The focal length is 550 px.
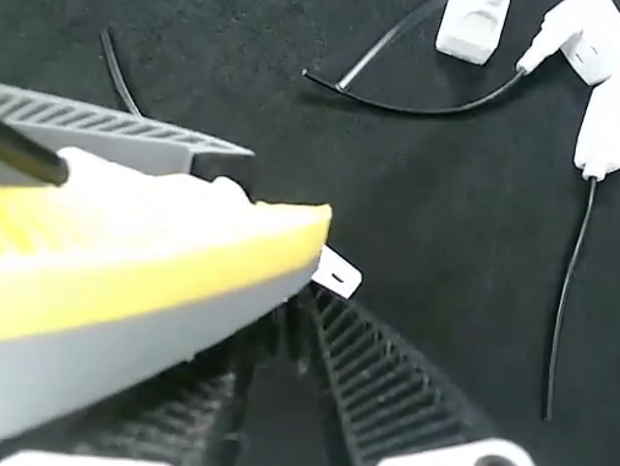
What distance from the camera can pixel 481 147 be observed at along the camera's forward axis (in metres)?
0.294

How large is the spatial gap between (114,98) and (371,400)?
22.5cm

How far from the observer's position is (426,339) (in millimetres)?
269

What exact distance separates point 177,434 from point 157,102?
21.7 cm

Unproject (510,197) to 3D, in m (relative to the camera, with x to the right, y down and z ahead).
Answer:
(0.106, -0.019, 0.290)

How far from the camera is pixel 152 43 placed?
11.01 inches

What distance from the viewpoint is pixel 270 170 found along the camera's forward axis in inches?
10.82

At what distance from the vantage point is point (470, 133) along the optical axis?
29.4cm

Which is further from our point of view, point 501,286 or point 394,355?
point 501,286

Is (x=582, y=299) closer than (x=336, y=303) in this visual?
No

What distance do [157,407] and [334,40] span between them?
0.244m

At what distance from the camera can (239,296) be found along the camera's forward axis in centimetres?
7.5

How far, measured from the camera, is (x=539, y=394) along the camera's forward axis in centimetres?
27.1

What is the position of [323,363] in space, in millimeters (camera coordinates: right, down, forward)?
(3, 25, 107)

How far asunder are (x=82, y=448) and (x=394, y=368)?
0.173 ft

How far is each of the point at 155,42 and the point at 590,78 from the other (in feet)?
0.772

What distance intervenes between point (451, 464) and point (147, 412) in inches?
1.87

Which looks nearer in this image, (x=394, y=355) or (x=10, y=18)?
(x=394, y=355)

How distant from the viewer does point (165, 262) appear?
6.6 cm

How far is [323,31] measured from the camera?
29.5cm

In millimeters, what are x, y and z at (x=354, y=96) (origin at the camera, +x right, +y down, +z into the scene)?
(23, -71, 286)
